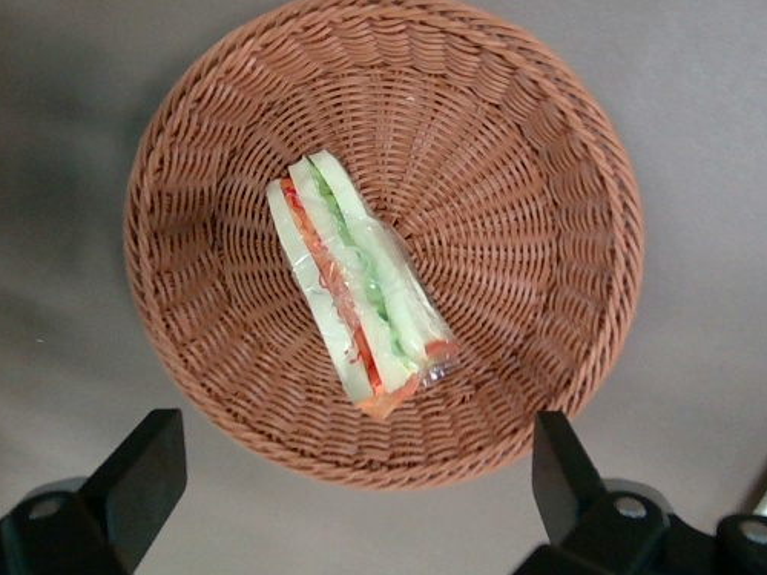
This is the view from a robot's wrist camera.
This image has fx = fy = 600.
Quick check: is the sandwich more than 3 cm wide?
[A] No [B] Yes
[B]
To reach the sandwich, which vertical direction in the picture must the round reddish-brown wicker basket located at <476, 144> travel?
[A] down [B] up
[A]
